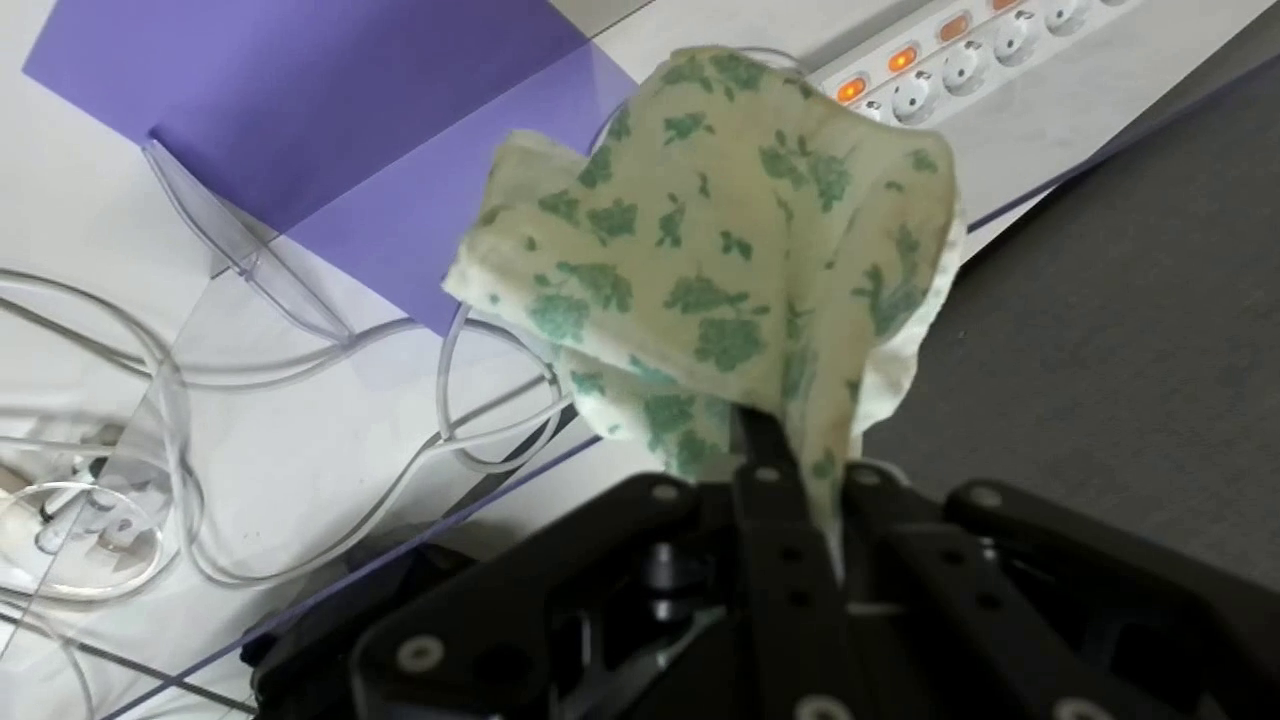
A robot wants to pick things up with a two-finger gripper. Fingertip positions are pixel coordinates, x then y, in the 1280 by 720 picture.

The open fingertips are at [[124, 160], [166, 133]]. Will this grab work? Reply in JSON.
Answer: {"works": false, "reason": "off_balance"}

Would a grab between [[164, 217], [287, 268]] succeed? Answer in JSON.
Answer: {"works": true}

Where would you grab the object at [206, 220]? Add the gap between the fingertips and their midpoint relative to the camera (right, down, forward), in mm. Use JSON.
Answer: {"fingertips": [[197, 255], [257, 227]], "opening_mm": 50, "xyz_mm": [-309, -91, 545]}

